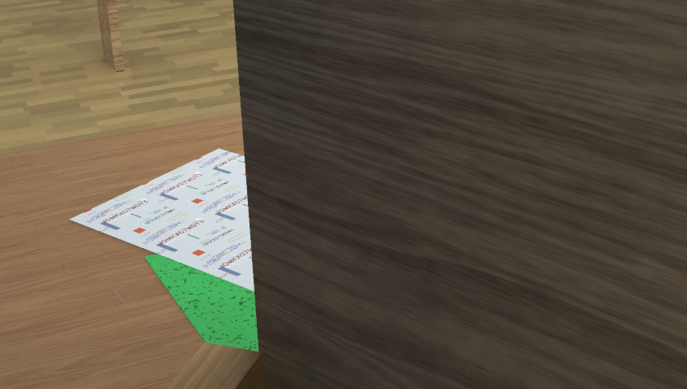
[request] What depth would a depth sensor at the camera report for the surface at 665,256? (Unit: cm) Format: JSON
[reply] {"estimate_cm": 51.6}
[request] What's the depth of the surface at 172,271 in this frame? (Unit: cm) Format: JSON
[reply] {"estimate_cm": 96.1}
[request] I'm trying to figure out if the surface at 211,211 or the surface at 56,347 is closer to the camera. Which? Format: JSON
[reply] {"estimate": "surface at 56,347"}
